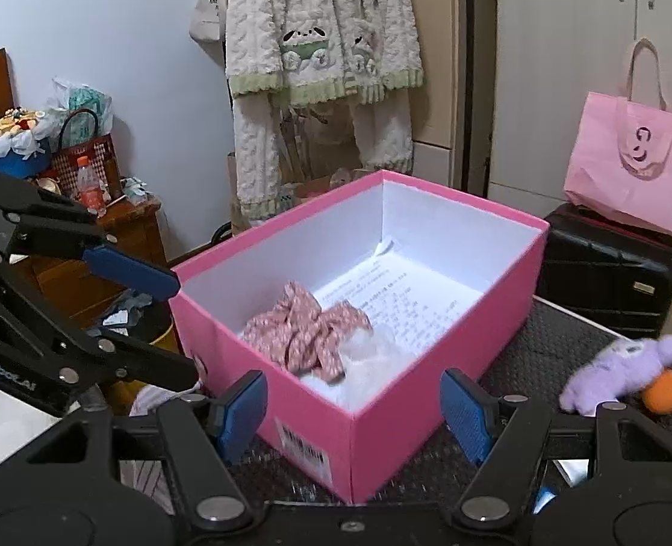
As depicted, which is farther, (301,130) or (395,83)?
(301,130)

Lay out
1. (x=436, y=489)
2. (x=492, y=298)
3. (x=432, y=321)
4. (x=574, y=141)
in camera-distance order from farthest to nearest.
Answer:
(x=574, y=141), (x=432, y=321), (x=492, y=298), (x=436, y=489)

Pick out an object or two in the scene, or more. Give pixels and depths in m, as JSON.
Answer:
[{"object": "pink bag", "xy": [639, 168], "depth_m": 0.786}, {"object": "black suitcase", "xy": [609, 277], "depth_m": 0.837}]

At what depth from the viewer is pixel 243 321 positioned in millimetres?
419

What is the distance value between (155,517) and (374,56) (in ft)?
4.212

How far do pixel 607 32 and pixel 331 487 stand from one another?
1060mm

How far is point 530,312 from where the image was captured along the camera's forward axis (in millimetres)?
454

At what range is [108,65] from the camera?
1226mm

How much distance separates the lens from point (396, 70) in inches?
44.80

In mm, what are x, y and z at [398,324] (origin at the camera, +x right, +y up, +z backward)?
(63, -52, -446)

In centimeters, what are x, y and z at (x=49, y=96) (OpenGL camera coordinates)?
(-89.2, 54.7, -110.9)

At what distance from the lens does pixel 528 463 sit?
0.067m

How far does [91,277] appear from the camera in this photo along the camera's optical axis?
1.111 m

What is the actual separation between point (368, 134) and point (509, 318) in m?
1.084

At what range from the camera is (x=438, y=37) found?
1.167 m

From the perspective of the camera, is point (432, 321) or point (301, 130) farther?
point (301, 130)

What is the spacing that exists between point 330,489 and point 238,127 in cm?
98.7

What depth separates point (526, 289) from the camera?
395 mm
